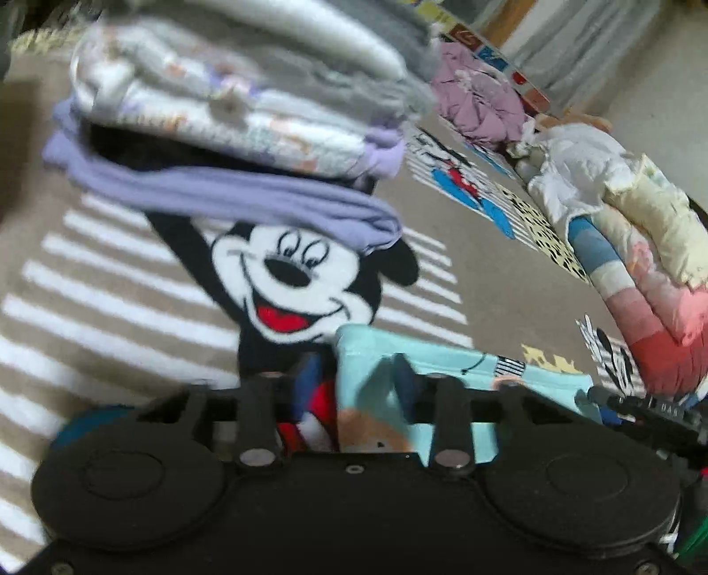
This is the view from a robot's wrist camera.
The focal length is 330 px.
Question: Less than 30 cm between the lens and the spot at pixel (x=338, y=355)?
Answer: yes

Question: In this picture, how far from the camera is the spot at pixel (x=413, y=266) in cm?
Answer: about 27.3 cm

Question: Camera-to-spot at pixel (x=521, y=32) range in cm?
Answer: about 107.6 cm

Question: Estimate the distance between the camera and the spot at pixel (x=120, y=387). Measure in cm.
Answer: about 10.6 cm

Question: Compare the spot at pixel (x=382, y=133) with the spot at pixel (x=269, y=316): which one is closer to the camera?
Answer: the spot at pixel (x=269, y=316)

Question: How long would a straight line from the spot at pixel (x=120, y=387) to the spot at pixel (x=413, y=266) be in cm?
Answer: about 22.9 cm

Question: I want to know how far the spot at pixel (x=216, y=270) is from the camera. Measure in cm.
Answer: about 17.2 cm

